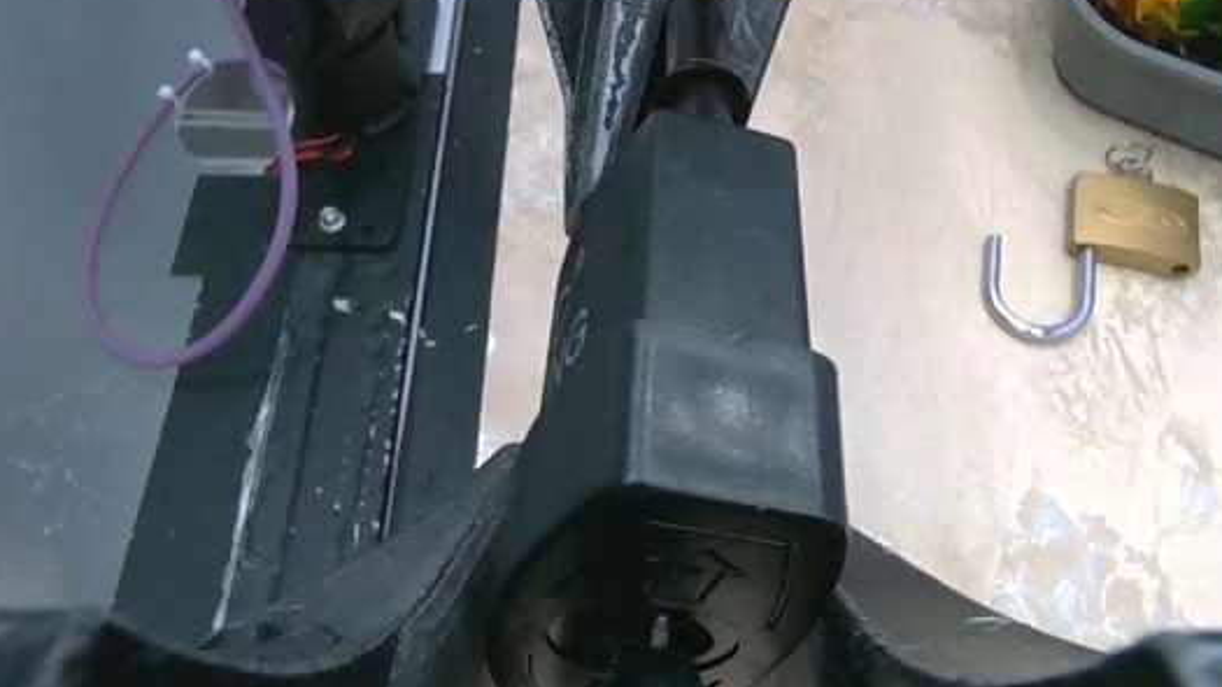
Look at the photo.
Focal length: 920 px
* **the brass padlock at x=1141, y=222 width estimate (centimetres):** 6.6
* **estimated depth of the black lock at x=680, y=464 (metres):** 0.072
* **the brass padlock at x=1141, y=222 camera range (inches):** 19.2
